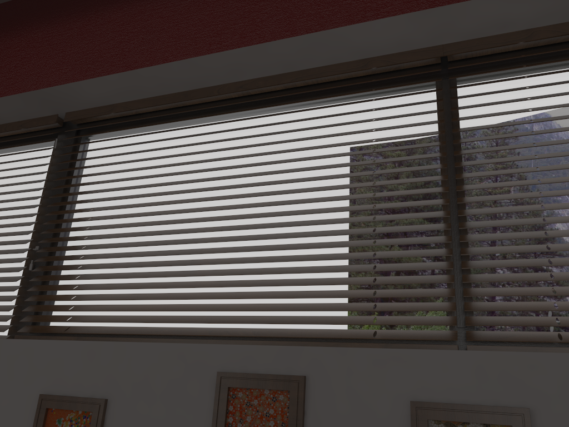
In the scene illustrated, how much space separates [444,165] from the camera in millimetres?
1353

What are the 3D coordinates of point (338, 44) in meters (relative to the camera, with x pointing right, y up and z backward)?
(0.16, 0.51, -1.48)

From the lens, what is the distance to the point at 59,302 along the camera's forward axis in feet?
5.71

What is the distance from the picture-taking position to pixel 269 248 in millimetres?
1450

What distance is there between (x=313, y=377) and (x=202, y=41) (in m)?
1.11

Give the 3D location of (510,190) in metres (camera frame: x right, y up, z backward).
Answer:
(0.61, 0.06, -1.32)

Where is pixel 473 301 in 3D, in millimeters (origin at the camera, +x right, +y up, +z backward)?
(484, -224, -1262)

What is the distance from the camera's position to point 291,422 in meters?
0.98

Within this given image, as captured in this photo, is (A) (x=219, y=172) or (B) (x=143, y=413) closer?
(B) (x=143, y=413)

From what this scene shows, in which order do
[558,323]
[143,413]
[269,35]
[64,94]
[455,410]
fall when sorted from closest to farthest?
[455,410] < [143,413] < [558,323] < [269,35] < [64,94]

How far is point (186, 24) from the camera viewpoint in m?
1.65

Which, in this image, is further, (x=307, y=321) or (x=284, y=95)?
(x=284, y=95)

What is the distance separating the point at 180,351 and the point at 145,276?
1.64 ft

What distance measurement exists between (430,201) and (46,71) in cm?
146

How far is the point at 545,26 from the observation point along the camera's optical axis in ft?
4.47

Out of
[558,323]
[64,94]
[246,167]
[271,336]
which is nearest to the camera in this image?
[558,323]

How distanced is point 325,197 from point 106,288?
77cm

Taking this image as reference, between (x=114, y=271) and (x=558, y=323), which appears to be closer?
(x=558, y=323)

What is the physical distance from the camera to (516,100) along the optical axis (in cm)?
133

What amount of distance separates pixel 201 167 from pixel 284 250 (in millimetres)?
458

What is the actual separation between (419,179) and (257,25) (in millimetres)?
691

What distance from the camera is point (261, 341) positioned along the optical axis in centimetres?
134

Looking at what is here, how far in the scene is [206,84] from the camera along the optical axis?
1.72 m
